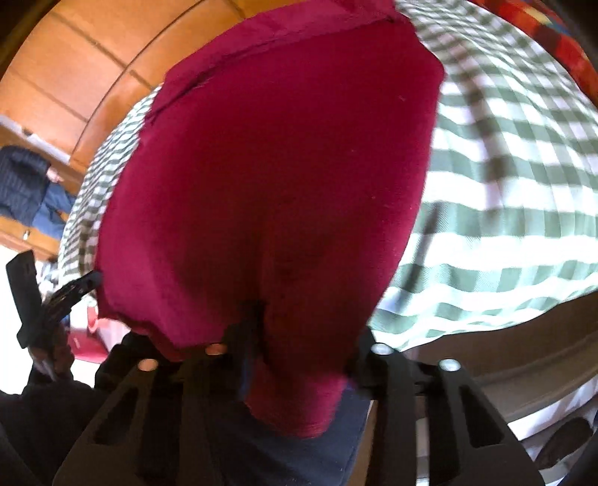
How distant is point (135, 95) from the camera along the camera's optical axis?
0.466 meters

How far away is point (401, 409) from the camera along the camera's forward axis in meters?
0.048

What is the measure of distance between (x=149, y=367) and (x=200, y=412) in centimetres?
2.7

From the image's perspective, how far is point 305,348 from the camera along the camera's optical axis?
0.089 m

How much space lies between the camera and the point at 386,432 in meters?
0.042

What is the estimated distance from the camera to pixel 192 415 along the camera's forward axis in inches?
1.81

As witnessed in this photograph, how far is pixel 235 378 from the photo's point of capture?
65 mm

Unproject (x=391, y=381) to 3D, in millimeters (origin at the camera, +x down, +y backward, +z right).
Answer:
(40, -59, 28)

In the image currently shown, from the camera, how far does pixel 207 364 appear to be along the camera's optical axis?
6.5 centimetres

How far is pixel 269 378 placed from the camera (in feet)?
0.324

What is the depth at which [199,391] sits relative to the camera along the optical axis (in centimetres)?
5.5

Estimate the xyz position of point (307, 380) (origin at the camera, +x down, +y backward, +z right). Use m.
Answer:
(0.055, -0.089, 0.003)

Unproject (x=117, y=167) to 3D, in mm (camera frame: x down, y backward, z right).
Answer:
(-182, -341, -389)
